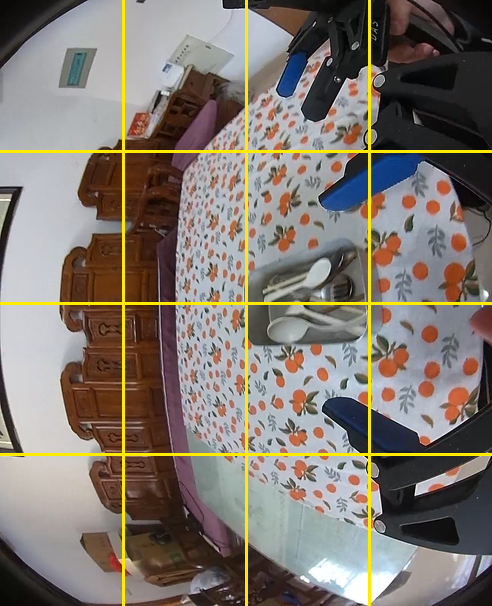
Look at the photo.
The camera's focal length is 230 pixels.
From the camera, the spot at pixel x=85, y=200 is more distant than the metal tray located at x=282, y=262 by 78cm.
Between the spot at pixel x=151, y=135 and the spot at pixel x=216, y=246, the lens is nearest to the spot at pixel x=216, y=246.
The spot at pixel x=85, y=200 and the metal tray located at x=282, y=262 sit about 155cm from each other.
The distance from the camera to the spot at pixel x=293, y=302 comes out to 36cm.
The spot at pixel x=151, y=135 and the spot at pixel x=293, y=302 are 176cm apart.
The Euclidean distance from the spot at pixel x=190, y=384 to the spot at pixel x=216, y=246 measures 43cm.
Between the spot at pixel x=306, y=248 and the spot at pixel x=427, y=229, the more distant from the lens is the spot at pixel x=306, y=248.
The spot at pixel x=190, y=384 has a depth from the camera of 69cm.
